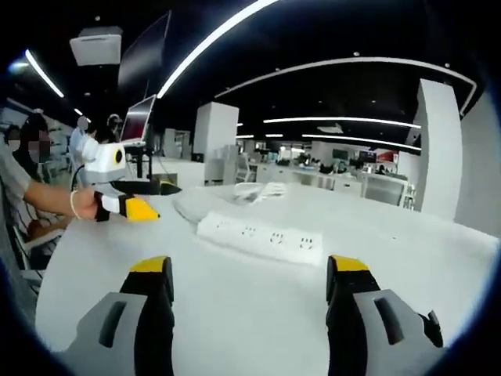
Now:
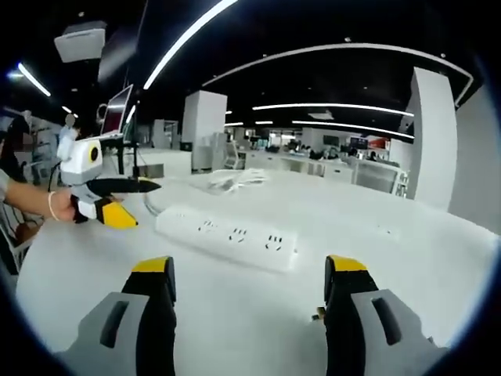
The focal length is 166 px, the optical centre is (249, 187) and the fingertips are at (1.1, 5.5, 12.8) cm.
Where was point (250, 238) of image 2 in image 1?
[286, 240]
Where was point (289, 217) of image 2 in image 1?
[310, 224]
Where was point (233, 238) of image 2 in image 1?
[273, 240]
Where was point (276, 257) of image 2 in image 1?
[308, 255]
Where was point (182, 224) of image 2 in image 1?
[222, 229]
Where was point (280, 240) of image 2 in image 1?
[311, 241]
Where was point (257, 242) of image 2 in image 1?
[292, 243]
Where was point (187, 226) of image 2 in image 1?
[228, 231]
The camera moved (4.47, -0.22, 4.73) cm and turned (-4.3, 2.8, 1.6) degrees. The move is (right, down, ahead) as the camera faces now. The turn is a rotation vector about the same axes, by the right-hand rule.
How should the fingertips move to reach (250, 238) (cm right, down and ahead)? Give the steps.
Same point in image 1: (286, 240)
Lens distortion: too large to triangulate
Estimated depth: about 19.1 cm
Right of the camera = (x - centre x) * depth / focal length = (250 - 249) * 19.1 / 166 = 0.1 cm
Down from the camera = (y - centre y) * depth / focal length = (238 - 187) * 19.1 / 166 = 5.9 cm
Offset = (right, down, depth) - fingertips = (0.1, 5.9, 19.1) - (1.1, 5.5, 12.8) = (-1.0, 0.4, 6.3) cm
Between the fingers? no
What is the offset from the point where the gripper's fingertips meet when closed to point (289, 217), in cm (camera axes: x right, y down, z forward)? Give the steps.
Same point in image 1: (310, 224)
Lens distortion: too large to triangulate
Estimated depth: about 33.6 cm
Right of the camera: about 8.3 cm
Down from the camera: about 6.2 cm
Offset = (right, down, depth) - fingertips = (8.3, 6.2, 33.6) - (1.1, 5.5, 12.8) = (7.2, 0.7, 20.8) cm
Between the fingers? no
